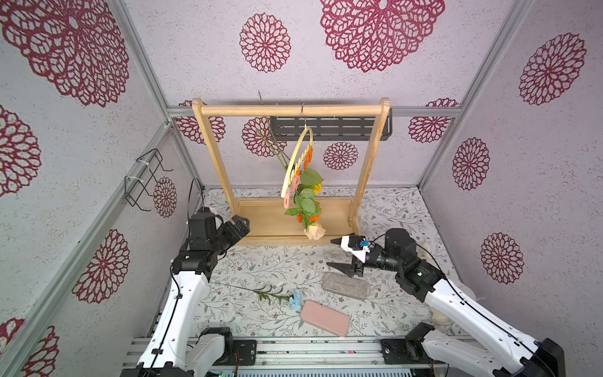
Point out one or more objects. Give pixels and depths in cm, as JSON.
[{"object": "blue flower with stem", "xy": [295, 297], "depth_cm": 82.2}, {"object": "orange clothes peg top", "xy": [310, 152], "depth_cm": 95.8}, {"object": "pink case", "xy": [327, 319], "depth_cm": 80.7}]
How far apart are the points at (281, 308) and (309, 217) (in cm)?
34.6
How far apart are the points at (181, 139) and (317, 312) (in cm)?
92.1
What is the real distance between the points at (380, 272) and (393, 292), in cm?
8.9
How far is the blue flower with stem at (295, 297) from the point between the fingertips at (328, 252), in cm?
25.2
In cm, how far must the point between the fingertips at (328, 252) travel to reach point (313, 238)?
14.7
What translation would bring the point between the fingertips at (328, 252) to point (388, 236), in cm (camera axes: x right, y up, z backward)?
13.1, 6.0, 11.8
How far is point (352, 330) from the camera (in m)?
0.803
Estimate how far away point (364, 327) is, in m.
0.811
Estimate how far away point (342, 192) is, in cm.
122.3
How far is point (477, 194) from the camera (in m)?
0.900
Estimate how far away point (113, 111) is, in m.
0.700
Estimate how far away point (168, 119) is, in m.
0.956
